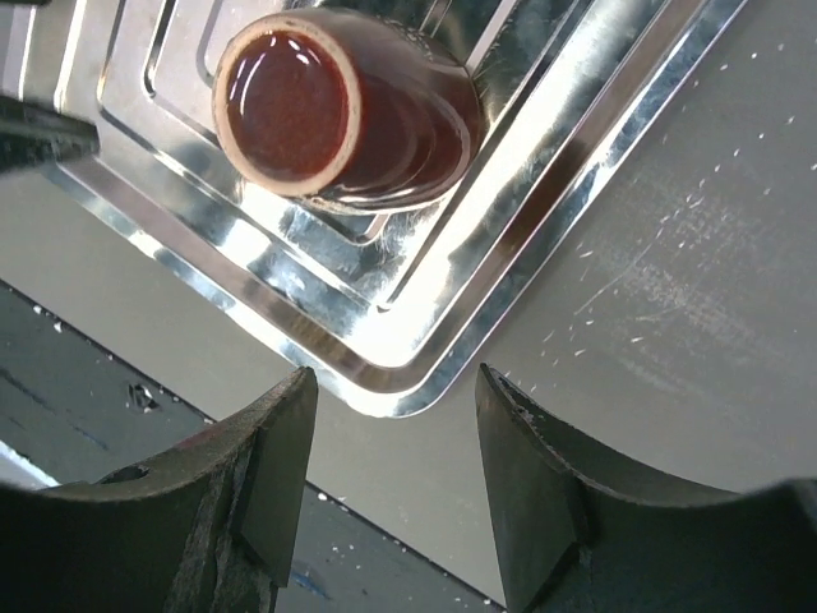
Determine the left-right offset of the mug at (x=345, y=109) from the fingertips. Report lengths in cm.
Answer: It comes to 1.1 cm to the left.
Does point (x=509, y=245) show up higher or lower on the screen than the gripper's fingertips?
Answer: Point (x=509, y=245) is higher in the shot.
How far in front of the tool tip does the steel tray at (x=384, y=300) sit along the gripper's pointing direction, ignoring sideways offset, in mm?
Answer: 67 mm from the fingertips.
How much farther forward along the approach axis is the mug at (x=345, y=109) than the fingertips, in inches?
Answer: 1.2 in ahead.
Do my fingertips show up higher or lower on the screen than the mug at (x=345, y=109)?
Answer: The fingertips are lower in the photo.
